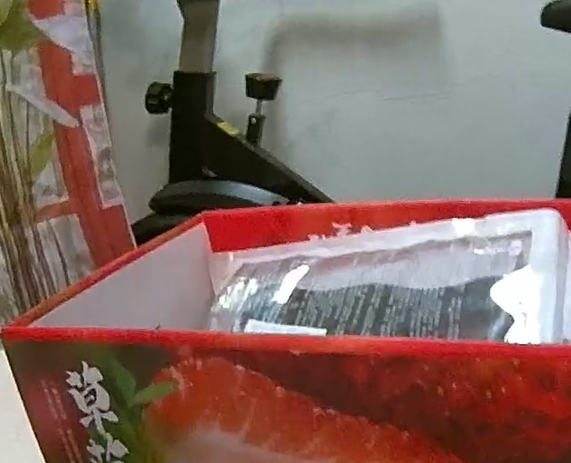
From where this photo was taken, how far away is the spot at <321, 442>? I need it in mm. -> 247mm.
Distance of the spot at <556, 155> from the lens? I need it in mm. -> 1063mm.
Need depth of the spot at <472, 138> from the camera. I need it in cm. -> 111.3cm.
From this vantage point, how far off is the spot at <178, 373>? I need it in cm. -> 26.7cm.
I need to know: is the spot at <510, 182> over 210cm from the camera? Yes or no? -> No.
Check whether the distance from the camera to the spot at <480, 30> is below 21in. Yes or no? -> No.
